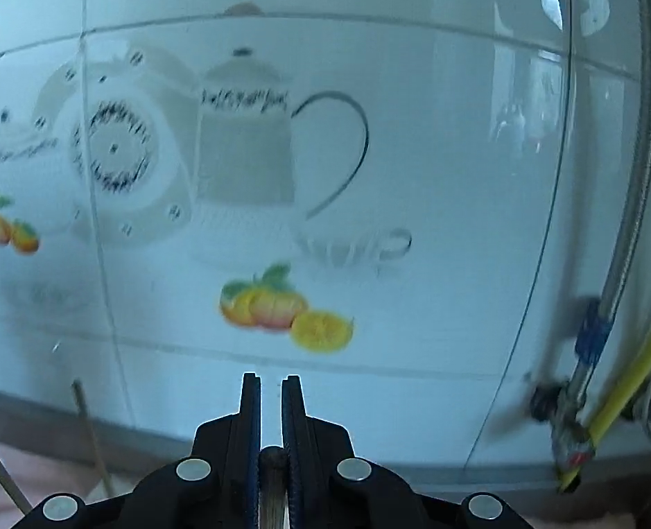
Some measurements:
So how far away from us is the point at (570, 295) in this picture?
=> 292 millimetres
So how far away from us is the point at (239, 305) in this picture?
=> 309 millimetres
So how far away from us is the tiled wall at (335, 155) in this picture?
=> 263 millimetres
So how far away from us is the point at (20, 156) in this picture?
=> 266 millimetres
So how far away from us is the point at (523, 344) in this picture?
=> 311 millimetres
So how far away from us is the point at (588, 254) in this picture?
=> 278 millimetres
